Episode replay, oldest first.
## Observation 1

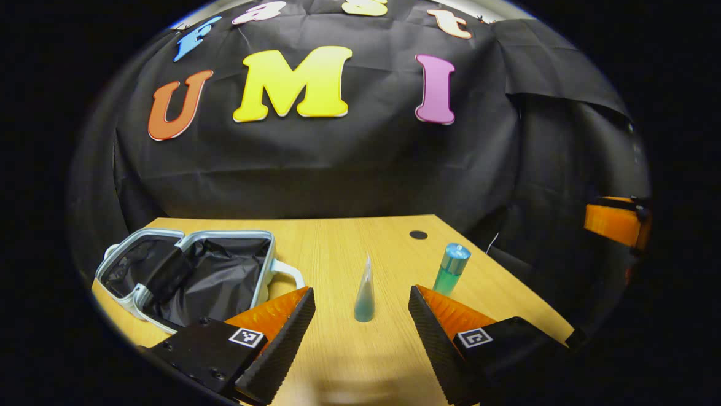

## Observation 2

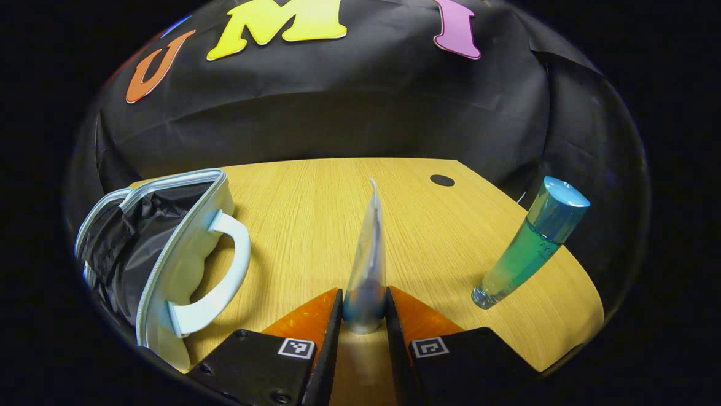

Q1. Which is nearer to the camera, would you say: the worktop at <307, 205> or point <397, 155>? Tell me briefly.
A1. The worktop at <307, 205>.

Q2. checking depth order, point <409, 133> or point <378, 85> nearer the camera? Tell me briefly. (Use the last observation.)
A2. Going with point <378, 85>.

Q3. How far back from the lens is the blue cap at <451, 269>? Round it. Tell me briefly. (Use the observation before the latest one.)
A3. 8 inches from the camera.

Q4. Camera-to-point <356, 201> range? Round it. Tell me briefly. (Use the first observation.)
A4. Roughly 24 inches from the viewpoint.

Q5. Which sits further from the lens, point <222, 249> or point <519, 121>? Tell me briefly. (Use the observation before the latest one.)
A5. Point <519, 121> is further.

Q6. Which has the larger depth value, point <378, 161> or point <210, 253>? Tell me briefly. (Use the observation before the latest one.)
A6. That would be point <378, 161>.

